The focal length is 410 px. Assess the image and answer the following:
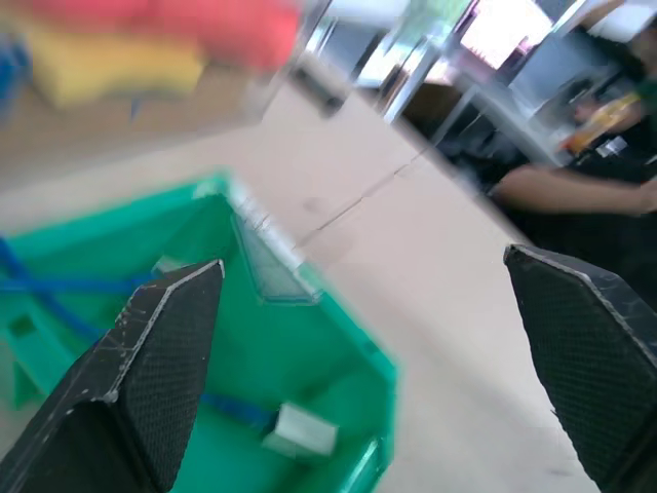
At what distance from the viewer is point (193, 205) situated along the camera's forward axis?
0.684ft

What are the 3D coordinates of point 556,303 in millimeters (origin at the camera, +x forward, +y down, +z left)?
(78, 11, -45)

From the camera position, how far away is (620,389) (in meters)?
0.063

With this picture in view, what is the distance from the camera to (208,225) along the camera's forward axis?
0.214 metres

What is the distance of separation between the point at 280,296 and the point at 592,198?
86.2cm

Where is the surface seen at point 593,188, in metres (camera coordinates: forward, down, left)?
(0.839, -0.123, -0.555)

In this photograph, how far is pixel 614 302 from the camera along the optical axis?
66mm

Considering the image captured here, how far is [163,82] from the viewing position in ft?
0.852

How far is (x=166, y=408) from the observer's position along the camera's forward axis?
0.069 metres

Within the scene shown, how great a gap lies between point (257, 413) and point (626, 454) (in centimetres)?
19.1

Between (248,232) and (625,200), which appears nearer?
(248,232)

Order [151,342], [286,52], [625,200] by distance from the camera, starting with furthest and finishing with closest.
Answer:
[625,200], [286,52], [151,342]

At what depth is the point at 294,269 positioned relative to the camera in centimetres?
19.9

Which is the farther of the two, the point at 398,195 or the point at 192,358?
the point at 398,195

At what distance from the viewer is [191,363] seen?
0.081 meters

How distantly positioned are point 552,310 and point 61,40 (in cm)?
24.7

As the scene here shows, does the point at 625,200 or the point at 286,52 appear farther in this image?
the point at 625,200

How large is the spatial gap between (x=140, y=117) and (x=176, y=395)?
24.7cm

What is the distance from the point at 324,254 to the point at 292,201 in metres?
0.061

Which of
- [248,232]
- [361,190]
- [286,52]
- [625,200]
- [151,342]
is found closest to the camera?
[151,342]

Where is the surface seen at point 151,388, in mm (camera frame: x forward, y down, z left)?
(64, 22, 28)

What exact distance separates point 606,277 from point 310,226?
0.303 meters

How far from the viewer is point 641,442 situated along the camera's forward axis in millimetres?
61
